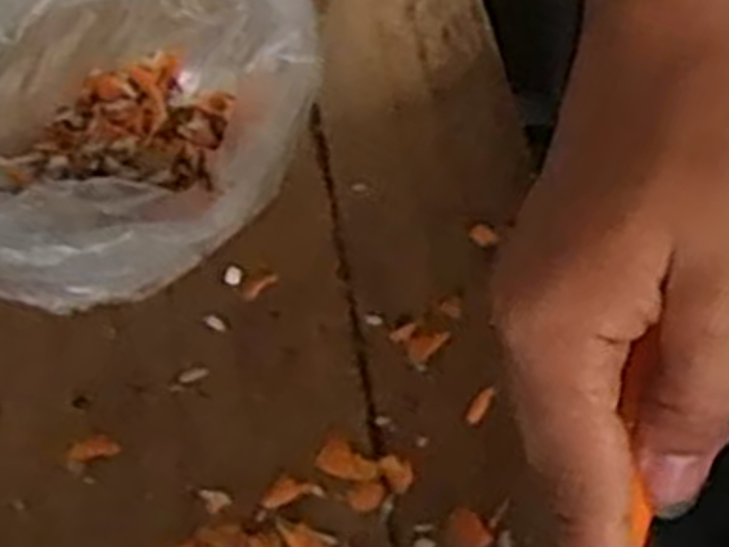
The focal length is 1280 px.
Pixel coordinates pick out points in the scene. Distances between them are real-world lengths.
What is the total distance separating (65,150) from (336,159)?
4.35 inches

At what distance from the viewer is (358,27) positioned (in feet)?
1.857

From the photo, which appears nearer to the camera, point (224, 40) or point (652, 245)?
point (652, 245)

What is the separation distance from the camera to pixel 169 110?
1.742ft

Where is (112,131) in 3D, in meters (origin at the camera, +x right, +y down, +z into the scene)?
(-0.102, -0.059, 0.530)

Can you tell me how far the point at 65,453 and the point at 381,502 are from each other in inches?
4.49

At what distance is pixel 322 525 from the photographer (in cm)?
42.9

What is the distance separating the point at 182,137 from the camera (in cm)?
52.3

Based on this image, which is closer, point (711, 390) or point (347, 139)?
point (711, 390)

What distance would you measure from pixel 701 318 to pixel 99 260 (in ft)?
0.760

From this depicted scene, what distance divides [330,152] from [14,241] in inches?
5.58

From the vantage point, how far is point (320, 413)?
0.455 meters

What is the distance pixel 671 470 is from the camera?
12.72 inches

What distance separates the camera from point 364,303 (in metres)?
0.477

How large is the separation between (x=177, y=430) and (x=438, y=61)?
197 mm

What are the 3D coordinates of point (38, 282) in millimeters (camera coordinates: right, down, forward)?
(-111, 2, 454)

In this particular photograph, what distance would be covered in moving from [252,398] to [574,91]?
0.194m

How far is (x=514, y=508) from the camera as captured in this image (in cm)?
41.6

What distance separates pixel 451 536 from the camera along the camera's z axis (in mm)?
418

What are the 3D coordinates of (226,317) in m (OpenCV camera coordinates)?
(-0.051, 0.016, 0.490)
